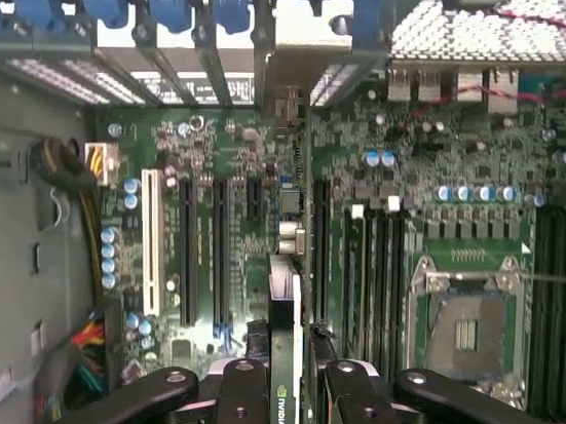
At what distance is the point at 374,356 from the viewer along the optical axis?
0.259m

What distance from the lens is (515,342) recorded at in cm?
26.6

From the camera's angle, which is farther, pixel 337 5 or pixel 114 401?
pixel 337 5

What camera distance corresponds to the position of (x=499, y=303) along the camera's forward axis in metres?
0.263

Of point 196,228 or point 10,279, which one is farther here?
point 196,228

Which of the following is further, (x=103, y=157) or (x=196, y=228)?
(x=196, y=228)

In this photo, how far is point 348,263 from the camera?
0.255 meters

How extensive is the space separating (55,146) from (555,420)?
0.337m

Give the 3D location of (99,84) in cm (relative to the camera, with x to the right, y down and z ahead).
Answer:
(-8.6, -6.0, 18.5)

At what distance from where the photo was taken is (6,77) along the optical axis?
16.1 cm

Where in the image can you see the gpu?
(286, 352)

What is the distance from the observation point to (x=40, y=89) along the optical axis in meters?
0.185

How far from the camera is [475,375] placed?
265 mm

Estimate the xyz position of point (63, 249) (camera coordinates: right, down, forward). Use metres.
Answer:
(-0.118, 0.020, 0.212)

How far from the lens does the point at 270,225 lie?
0.251m

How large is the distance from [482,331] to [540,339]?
0.130 feet

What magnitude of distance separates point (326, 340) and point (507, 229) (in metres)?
0.179

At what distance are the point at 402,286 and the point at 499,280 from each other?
6.3 centimetres
